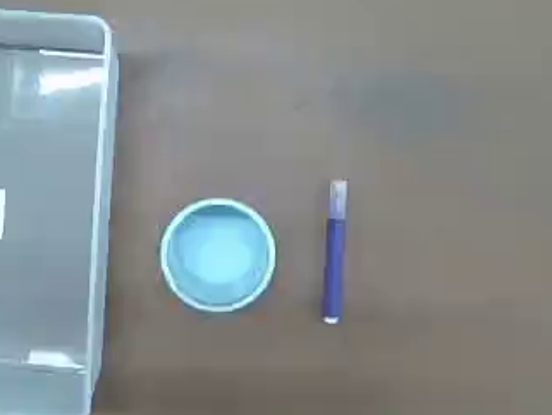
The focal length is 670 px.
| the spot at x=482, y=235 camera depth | 0.640 m. |
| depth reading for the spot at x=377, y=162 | 0.627 m. |
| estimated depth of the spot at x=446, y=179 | 0.633 m. |
